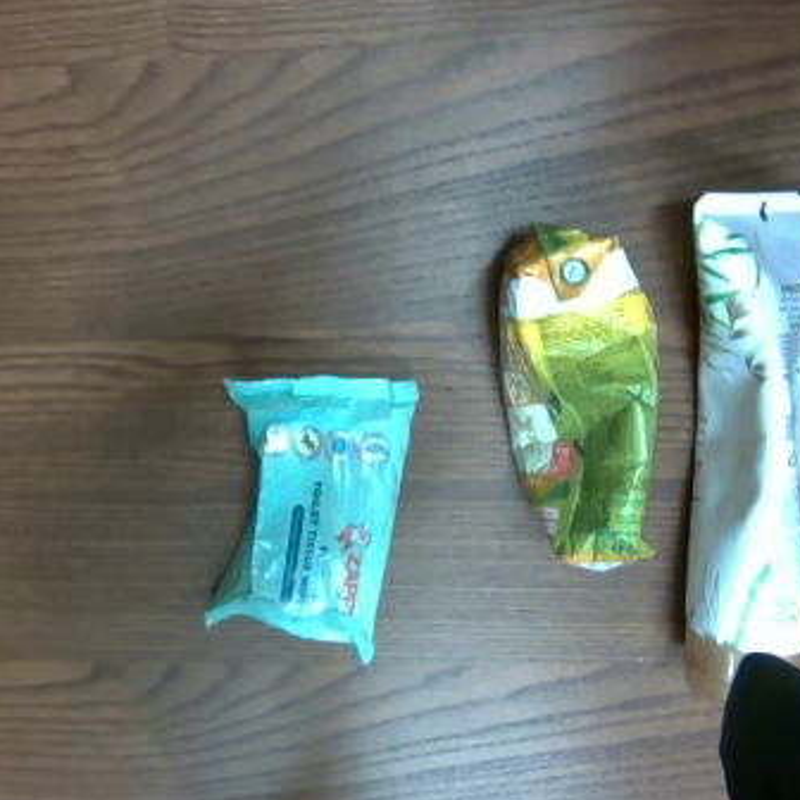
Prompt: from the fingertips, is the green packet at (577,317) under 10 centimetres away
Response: no

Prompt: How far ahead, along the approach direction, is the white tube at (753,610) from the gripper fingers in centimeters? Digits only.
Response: 17.5

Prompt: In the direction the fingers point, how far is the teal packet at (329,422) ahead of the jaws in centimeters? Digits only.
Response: 23.6

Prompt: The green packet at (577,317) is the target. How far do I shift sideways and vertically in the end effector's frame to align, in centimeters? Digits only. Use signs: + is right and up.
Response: [10.5, -2.1]

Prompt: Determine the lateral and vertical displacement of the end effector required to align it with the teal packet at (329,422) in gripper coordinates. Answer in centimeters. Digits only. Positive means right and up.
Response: [1.2, -7.7]

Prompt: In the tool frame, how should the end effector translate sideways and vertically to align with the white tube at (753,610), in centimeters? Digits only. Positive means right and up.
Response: [18.3, -13.2]

